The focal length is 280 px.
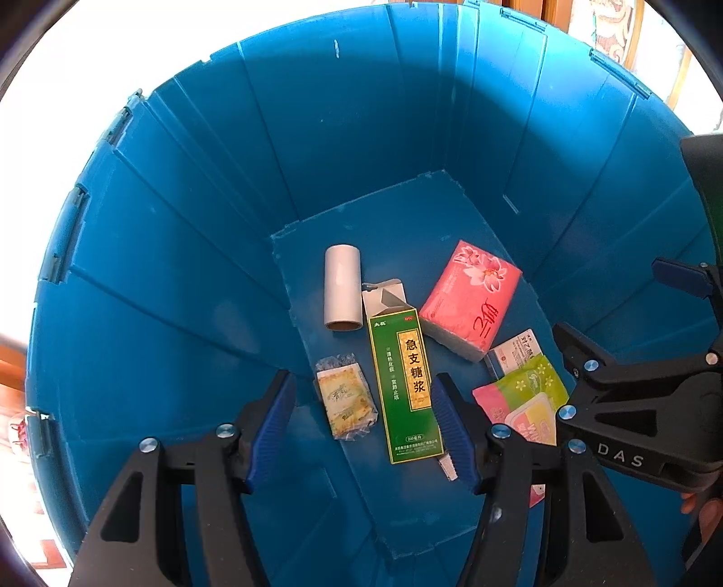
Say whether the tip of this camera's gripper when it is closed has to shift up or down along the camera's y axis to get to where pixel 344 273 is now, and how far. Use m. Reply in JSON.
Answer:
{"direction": "up", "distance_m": 0.070}

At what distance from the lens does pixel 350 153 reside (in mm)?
316

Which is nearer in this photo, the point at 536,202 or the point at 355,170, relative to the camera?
the point at 536,202

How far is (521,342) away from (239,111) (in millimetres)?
406

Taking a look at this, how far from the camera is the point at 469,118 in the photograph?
0.30 m

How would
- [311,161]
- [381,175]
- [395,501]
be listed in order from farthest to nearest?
[381,175]
[311,161]
[395,501]

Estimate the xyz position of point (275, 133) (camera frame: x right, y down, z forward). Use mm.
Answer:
(-95, -194, 258)

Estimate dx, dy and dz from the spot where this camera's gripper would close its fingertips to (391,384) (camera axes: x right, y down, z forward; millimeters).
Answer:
(29, 38, 120)

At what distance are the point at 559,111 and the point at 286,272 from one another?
38.4 cm

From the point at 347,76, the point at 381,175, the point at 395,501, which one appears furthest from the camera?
the point at 381,175

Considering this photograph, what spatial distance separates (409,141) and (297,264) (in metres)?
0.23

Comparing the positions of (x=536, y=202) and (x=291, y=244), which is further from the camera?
(x=291, y=244)

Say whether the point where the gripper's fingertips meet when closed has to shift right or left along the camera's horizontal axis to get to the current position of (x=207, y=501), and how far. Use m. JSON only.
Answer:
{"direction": "left", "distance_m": 0.035}

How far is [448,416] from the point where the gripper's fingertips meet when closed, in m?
0.05

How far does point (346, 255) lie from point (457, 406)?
250 mm

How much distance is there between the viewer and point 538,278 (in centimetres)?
31.1

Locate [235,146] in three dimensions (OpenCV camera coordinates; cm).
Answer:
(-14.1, -17.8, 25.2)

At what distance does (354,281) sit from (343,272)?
15 mm

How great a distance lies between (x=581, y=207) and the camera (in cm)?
20.6

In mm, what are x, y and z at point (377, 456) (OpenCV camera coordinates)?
(19, 164, 270)

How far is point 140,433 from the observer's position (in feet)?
0.23

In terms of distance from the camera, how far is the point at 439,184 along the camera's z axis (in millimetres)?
381

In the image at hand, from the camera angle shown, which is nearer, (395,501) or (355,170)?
(395,501)

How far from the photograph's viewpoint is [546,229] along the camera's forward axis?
27.3cm

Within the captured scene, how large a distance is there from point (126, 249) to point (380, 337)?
0.22 metres

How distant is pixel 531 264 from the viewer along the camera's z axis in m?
0.32

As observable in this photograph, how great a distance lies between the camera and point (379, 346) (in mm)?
264
